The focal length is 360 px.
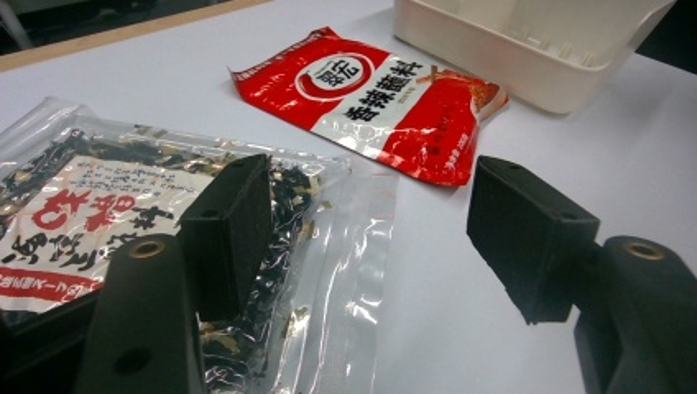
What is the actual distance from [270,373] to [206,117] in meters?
0.208

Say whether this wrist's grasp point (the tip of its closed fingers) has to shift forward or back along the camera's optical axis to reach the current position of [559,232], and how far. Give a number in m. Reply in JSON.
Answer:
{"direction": "back", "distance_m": 0.033}

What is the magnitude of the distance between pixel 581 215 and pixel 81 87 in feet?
1.195

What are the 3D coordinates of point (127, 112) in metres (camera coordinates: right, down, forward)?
(-0.174, -0.067, 0.280)

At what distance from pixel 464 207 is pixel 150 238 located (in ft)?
0.674

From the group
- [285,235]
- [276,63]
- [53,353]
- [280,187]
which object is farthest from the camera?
[276,63]

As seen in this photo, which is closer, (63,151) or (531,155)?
(63,151)

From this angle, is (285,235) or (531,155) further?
(531,155)

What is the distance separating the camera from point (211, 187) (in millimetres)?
88

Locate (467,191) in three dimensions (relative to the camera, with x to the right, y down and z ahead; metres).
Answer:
(0.085, -0.004, 0.253)

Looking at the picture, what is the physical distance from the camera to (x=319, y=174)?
237mm

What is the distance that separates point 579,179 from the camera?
0.271m

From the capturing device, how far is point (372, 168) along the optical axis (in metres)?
0.259

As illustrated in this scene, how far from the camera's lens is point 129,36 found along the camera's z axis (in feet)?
1.197

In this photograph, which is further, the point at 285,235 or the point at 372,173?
the point at 372,173

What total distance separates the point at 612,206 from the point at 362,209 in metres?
0.183

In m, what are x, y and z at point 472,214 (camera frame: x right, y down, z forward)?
(0.037, 0.005, 0.105)

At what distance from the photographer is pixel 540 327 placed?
0.622ft

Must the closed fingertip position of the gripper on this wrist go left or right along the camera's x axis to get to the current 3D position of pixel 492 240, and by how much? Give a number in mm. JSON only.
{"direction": "right", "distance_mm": 34}

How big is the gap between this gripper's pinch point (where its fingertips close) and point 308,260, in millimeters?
99

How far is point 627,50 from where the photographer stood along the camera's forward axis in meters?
0.299

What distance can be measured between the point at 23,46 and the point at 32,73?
139.1 cm

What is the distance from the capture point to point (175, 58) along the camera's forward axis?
1.121 feet

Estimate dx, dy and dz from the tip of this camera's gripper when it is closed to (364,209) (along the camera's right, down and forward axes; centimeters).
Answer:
(0.5, 1.2, 12.0)

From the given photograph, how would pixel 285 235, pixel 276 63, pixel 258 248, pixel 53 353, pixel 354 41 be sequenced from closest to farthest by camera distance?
pixel 53 353 → pixel 258 248 → pixel 285 235 → pixel 276 63 → pixel 354 41

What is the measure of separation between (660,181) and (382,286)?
9.72 inches

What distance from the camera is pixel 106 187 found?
0.684 ft
